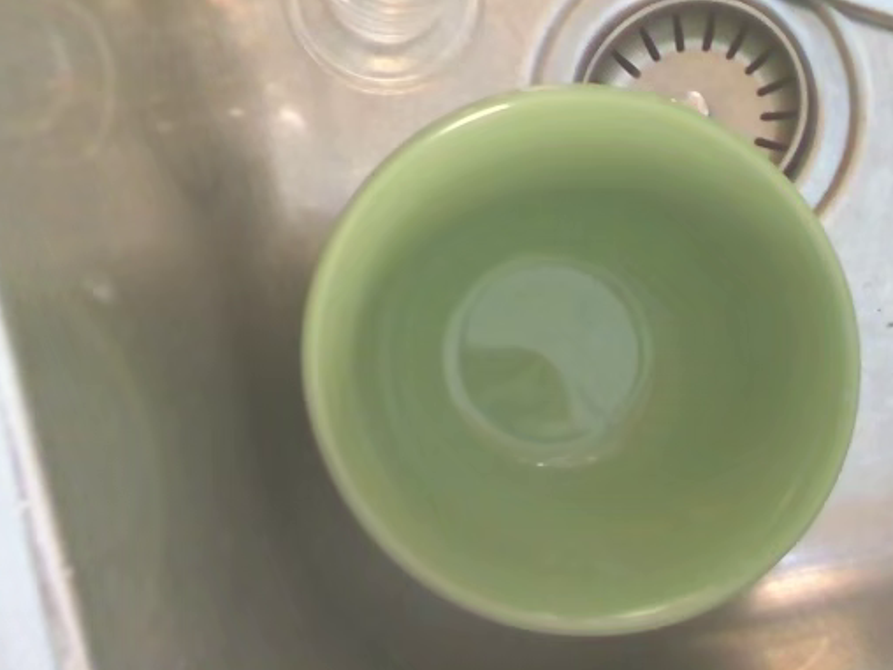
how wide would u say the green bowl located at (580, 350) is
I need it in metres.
0.162
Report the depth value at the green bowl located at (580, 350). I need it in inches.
14.9
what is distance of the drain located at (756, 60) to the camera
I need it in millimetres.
387
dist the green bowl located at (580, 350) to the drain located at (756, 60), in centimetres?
12.4
